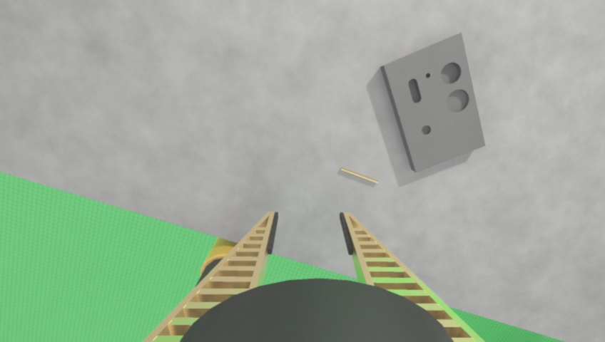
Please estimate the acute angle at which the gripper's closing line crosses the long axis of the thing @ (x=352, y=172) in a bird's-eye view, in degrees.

20

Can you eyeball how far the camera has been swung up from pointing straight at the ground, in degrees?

16

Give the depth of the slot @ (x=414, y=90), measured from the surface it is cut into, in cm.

1.0

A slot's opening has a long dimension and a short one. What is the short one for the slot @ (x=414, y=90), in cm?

1.3

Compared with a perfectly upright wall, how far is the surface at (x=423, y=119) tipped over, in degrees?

90

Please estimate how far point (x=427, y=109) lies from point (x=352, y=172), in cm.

14.5

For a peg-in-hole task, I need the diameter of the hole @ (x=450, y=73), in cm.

2.9

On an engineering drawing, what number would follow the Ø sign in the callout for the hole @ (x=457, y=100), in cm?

3.3

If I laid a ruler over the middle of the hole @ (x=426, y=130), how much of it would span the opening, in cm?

1.4

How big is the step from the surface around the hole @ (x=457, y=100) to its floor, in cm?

0.6

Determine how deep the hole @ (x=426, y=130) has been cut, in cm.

0.6

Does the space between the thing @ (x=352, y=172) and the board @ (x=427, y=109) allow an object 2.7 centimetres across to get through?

yes

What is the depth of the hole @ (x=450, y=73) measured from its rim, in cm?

0.9

